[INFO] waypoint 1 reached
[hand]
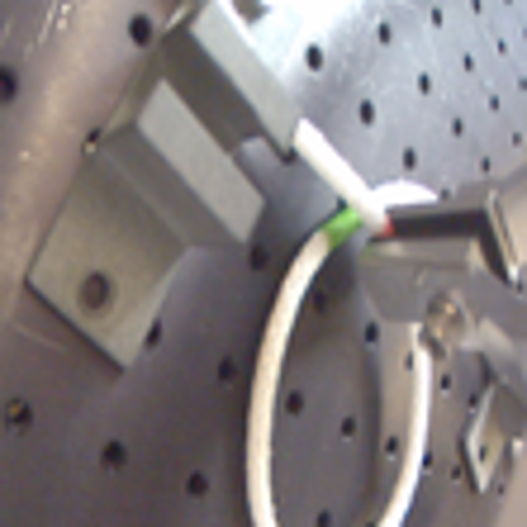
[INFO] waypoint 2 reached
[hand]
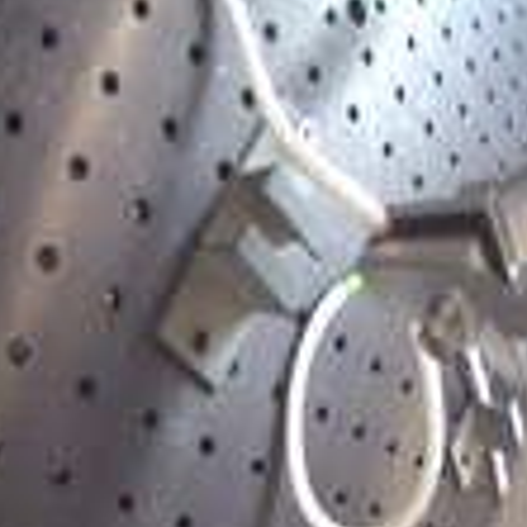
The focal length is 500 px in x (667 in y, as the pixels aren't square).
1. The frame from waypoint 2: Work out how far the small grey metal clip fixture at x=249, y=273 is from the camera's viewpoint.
16.5 cm.
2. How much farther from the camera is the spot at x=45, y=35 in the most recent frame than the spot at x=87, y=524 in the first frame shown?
4.3 cm.
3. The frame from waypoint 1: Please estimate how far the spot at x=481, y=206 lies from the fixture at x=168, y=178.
7.0 cm.
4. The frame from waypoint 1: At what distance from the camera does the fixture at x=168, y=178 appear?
9.5 cm.
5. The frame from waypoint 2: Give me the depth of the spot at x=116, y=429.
16.3 cm.
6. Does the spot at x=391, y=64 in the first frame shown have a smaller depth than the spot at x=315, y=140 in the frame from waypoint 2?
Yes.
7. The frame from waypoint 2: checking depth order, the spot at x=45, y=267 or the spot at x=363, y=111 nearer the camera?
The spot at x=45, y=267.
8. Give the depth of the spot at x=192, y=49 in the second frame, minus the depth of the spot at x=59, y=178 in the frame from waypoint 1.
7.6 cm.
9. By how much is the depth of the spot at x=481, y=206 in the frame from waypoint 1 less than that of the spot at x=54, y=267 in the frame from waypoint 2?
4.6 cm.
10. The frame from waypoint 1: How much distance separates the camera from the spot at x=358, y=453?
16.2 cm.
